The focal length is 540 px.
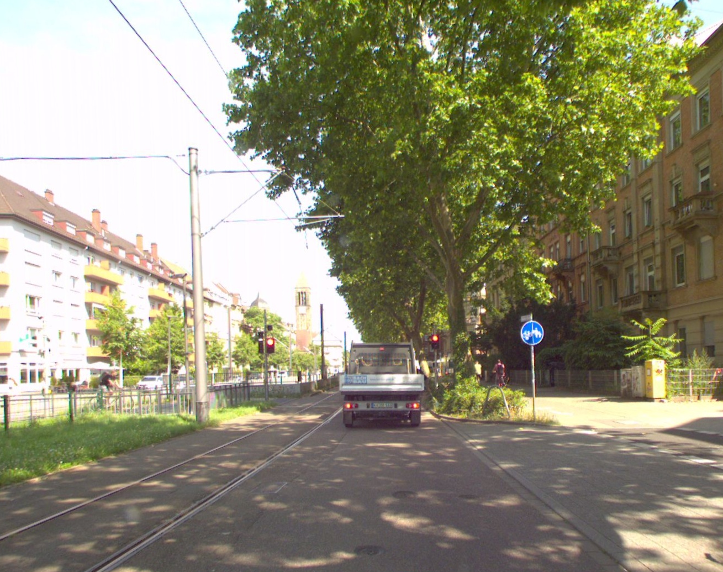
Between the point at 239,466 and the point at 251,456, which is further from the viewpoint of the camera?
the point at 251,456

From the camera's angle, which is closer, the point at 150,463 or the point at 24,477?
the point at 24,477

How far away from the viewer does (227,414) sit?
17.2 meters

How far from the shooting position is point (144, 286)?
73.9 m

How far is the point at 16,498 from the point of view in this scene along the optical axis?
6.43 meters

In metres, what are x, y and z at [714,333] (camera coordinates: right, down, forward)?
(16.28, 2.20, 24.17)

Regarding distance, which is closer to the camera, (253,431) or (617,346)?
(253,431)

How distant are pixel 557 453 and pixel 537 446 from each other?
96 centimetres

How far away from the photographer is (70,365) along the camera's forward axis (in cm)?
4969

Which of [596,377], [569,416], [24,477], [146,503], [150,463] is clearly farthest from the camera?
[596,377]

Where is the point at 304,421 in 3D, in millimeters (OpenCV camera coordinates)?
(-1721, 4047, 15709)

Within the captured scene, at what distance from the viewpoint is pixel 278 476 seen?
7507 mm

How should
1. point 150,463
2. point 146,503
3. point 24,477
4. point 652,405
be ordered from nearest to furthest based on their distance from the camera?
point 146,503 → point 24,477 → point 150,463 → point 652,405

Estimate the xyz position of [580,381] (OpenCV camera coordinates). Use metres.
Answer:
(10.93, 4.72, 25.98)

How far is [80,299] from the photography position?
57.9 metres

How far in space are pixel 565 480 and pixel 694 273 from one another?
77.3 feet

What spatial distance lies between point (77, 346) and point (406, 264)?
44067 mm

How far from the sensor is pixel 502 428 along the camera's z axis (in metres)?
12.3

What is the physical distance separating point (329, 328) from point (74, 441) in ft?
113

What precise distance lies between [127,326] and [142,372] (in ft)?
50.7

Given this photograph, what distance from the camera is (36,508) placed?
601 centimetres

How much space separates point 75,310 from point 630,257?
2056 inches

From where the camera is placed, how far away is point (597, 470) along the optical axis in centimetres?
715
